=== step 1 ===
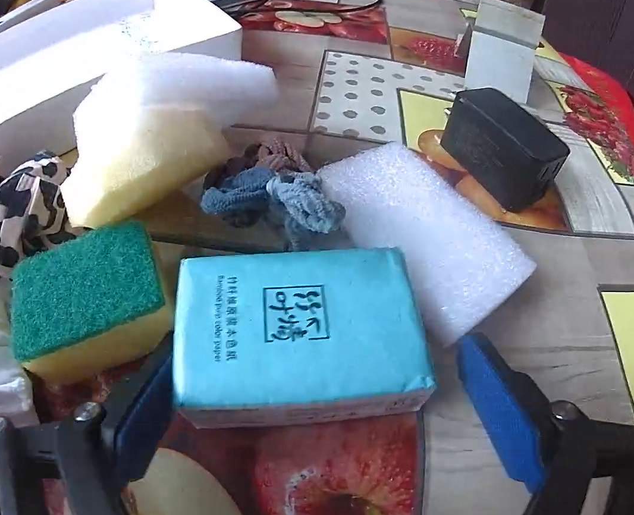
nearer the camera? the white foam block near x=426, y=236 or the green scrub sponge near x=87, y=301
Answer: green scrub sponge
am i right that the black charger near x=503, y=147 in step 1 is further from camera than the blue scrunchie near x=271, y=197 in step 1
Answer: yes
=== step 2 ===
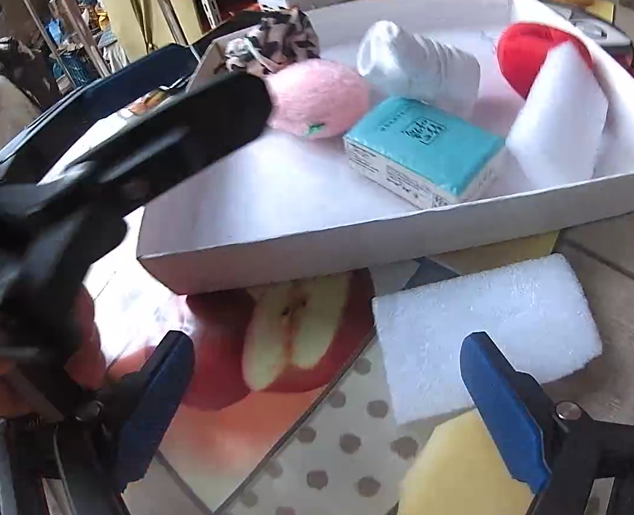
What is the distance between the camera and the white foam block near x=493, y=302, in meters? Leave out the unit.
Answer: 0.131
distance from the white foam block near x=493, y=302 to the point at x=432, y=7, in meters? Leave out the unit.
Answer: 0.281
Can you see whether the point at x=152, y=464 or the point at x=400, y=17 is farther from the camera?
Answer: point at x=400, y=17
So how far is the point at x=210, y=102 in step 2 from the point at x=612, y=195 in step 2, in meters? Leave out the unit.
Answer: 0.174
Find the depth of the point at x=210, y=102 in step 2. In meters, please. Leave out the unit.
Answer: 0.072
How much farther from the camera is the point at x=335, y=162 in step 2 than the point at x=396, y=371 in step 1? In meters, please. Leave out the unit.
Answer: 0.122
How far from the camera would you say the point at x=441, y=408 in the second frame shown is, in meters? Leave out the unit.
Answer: 0.122
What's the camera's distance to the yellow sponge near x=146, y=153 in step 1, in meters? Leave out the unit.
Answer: 0.103
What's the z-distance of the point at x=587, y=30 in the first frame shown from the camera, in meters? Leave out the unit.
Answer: 0.464
